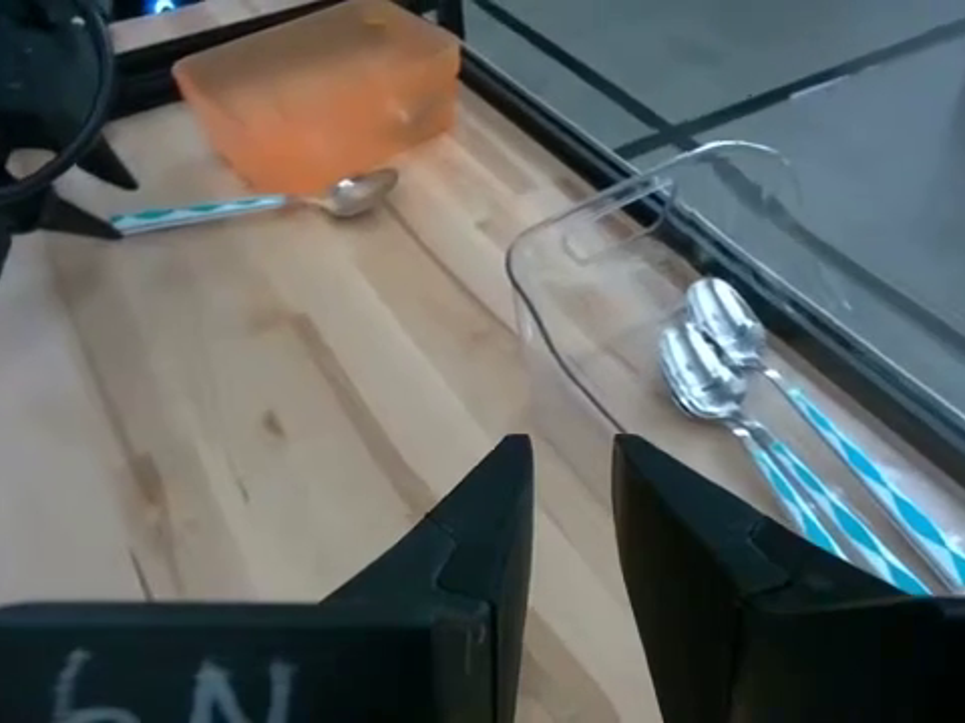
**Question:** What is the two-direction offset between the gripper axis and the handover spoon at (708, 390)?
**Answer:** 8.9 cm to the right, 8.5 cm down

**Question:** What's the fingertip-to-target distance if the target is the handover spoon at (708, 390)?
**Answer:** 25.9 cm

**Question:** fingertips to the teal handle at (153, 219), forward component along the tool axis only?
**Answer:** 35.9 cm

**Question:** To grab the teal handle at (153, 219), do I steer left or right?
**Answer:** Left

